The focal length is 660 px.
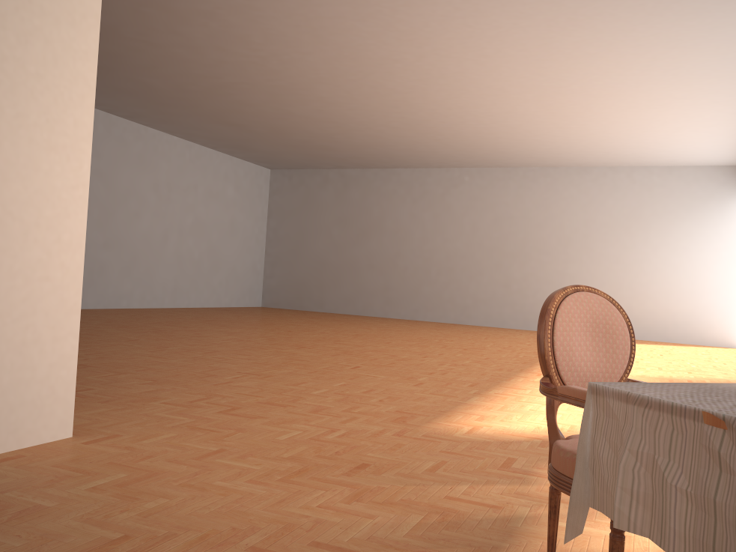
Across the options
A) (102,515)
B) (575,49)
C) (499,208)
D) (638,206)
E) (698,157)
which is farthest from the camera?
(499,208)

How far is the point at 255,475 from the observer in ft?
9.65

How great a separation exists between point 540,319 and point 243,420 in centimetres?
238

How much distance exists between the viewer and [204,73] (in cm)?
1039

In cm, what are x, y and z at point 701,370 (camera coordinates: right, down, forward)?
(456, 129, 912)

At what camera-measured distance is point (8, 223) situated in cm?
299

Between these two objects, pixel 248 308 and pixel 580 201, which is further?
pixel 248 308

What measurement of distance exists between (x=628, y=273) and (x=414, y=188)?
5.72 m

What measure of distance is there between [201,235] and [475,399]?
1237 centimetres

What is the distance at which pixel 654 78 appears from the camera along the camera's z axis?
9307mm

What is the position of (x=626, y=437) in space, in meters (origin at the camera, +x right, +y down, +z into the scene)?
(0.59, 0.37, 1.52)

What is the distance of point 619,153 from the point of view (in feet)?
46.8

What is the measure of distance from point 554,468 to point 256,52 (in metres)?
8.43

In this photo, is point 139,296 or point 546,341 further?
point 139,296

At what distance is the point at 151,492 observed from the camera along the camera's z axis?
263 cm

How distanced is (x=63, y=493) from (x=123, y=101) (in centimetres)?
1130

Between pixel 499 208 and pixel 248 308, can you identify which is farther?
pixel 248 308

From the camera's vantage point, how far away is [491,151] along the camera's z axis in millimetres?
14861

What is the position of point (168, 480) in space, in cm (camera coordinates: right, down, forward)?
(-84, 86, 280)

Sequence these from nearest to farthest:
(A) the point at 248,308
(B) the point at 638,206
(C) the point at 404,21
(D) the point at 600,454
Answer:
(D) the point at 600,454 → (C) the point at 404,21 → (B) the point at 638,206 → (A) the point at 248,308

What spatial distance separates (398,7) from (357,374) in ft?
13.6

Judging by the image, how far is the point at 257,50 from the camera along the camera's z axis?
30.2 ft

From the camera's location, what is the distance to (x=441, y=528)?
2.46 meters
